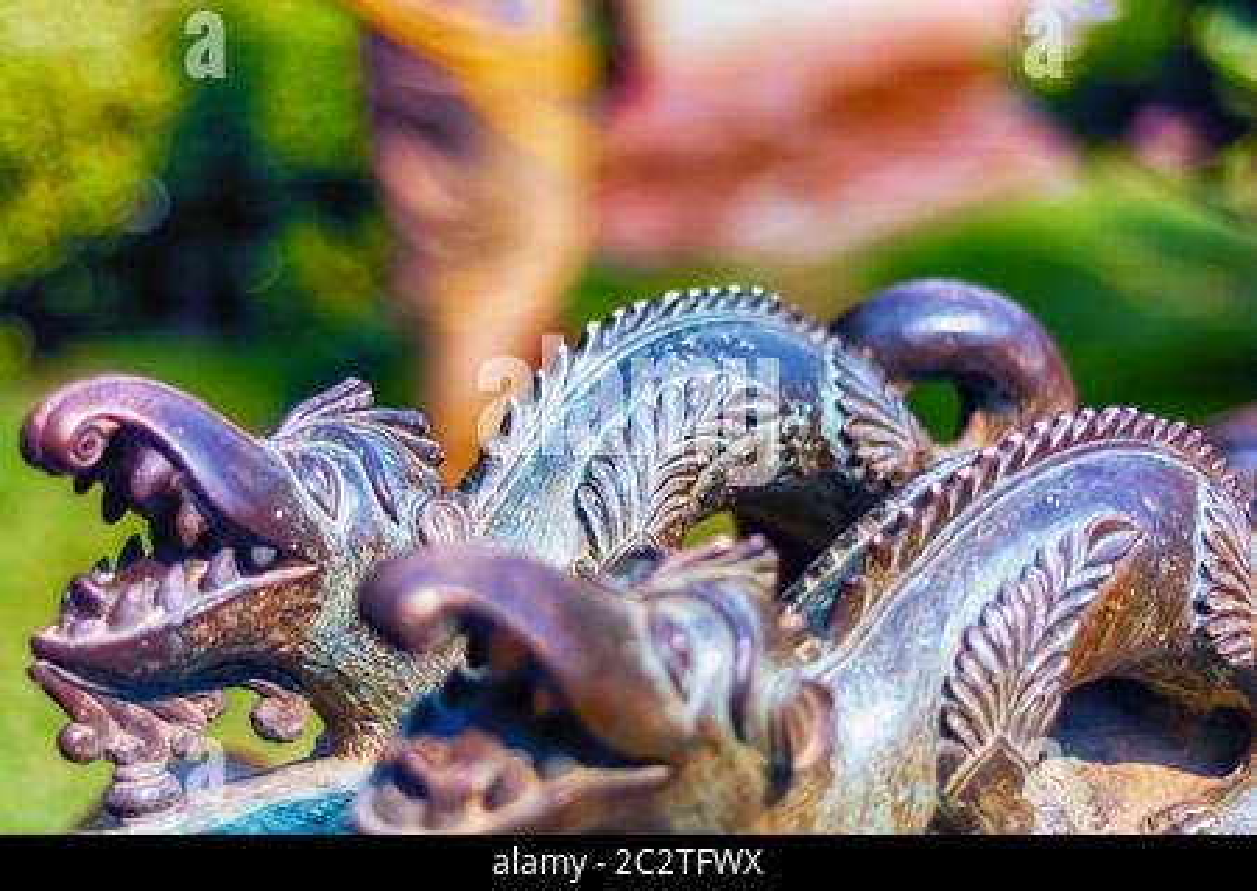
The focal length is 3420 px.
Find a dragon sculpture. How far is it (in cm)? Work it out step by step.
Pixel: (551, 459)
Opposite edges: (40, 635), (1037, 333)
Apparent span = sqrt((1037 - 40)^2 + (635 - 333)^2) = 1042 px
Real span ≈ 41.0 cm
Distance from the camera = focal length * real span / apparent span = 3420 * 41.0 / 1042 = 134.6 cm
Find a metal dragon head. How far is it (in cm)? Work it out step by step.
Pixel: (590, 696)
Opposite edges: (417, 708), (825, 691)
Apparent span = sqrt((825 - 417)^2 + (708 - 691)^2) = 408 px
Real span ≈ 13.0 cm
Distance from the camera = focal length * real span / apparent span = 3420 * 13.0 / 408 = 109.0 cm
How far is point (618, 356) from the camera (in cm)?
142.1
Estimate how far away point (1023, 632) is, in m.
1.222
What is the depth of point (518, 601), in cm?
106.4
